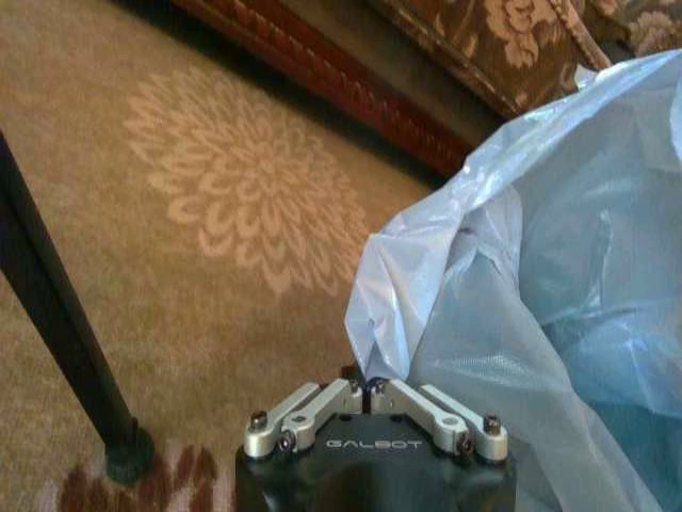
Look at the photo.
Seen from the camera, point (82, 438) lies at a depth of 27.8 centimeters.
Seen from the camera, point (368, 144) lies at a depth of 93.7 centimeters.
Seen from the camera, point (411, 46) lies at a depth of 73.2 centimeters.
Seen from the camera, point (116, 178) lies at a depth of 42.8 centimeters.
